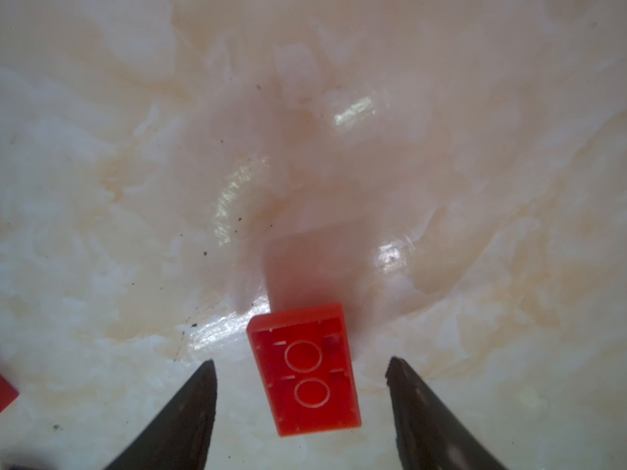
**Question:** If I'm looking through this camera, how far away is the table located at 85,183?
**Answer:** 9 cm.

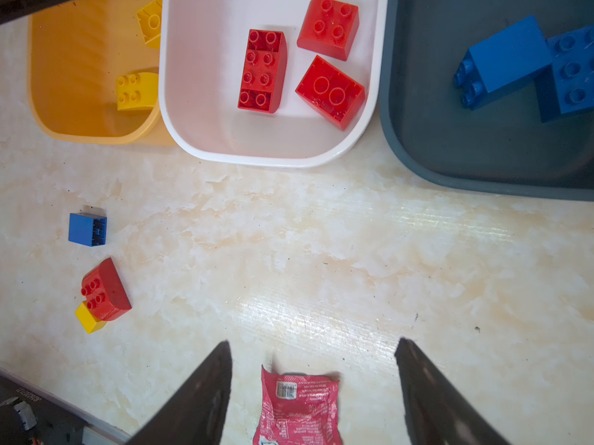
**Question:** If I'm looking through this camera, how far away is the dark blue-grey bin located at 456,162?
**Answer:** 19 cm.

